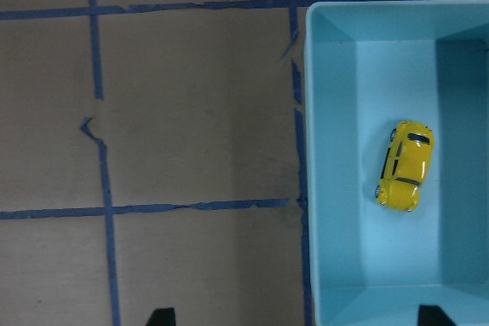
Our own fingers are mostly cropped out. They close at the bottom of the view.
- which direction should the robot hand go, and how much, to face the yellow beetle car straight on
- Move the gripper 5.6 in right and 1.6 in up.
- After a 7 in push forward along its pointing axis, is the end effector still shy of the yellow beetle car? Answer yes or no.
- yes
